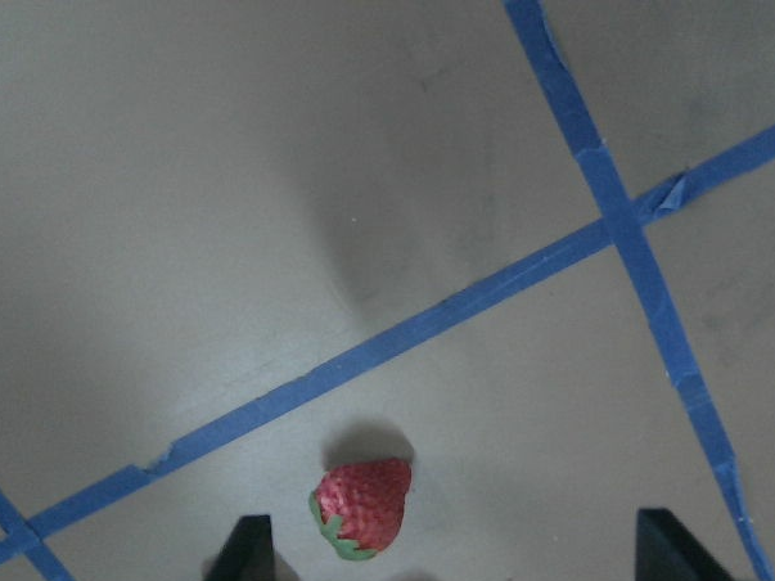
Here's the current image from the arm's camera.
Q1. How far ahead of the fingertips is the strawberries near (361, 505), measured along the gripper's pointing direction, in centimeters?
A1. 3.0 cm

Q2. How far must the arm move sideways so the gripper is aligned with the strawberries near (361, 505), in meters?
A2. Left by 0.027 m

